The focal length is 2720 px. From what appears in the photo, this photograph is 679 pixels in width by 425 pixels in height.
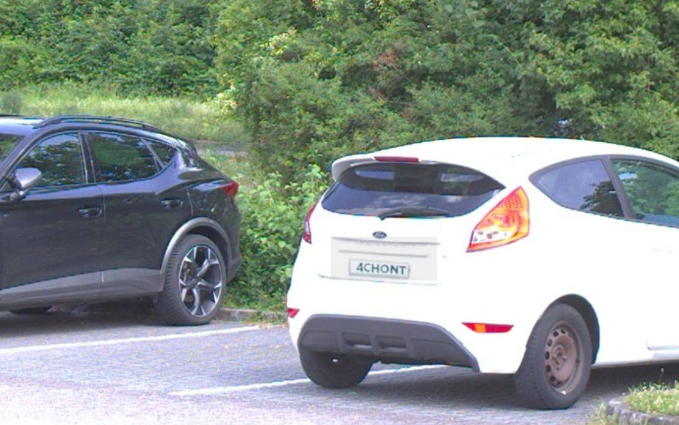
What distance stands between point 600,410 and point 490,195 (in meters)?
1.39

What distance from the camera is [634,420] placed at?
45.0 ft

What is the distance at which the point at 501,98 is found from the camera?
2510cm

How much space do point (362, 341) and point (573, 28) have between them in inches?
411

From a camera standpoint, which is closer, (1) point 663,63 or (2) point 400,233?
(2) point 400,233

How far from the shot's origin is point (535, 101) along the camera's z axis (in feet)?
81.9

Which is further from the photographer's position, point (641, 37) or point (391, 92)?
point (391, 92)

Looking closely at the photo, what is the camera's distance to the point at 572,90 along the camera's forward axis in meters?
25.0

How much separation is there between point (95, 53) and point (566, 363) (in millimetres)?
64172

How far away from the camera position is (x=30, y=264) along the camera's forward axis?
18.2m

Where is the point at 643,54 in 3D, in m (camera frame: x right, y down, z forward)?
(2.67, -1.38, 24.04)

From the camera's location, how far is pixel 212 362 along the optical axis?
56.1 ft

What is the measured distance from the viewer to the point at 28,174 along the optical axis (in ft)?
60.1

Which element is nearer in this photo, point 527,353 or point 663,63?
point 527,353

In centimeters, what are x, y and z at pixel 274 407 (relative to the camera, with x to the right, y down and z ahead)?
(-35, 103, 1455)

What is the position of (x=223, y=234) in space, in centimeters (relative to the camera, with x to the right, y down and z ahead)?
(-86, 16, 2020)

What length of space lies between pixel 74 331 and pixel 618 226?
5.42 meters

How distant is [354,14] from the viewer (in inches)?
1046

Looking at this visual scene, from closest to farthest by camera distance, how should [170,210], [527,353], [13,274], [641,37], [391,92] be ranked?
1. [527,353]
2. [13,274]
3. [170,210]
4. [641,37]
5. [391,92]

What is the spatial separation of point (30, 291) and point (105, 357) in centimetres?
108

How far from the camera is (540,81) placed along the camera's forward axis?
2516 cm

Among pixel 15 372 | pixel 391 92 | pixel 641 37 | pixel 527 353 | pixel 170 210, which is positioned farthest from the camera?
pixel 391 92

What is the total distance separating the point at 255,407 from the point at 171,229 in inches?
189
